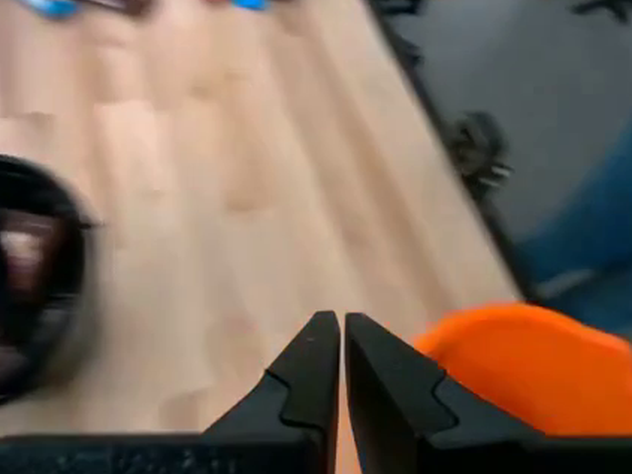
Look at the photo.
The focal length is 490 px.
Between pixel (616, 15) and pixel (47, 199), the lens is nearest to pixel (47, 199).
Between pixel (145, 166) and pixel (598, 39), the lens is nearest to pixel (145, 166).
Between pixel (60, 426) and pixel (460, 53), the lens is nearest to pixel (60, 426).
Pixel (580, 97) appears at a camera distance of 1.9 meters.
In the real scene, pixel (60, 426) and pixel (460, 53) are separated by 1.9 meters, point to point.
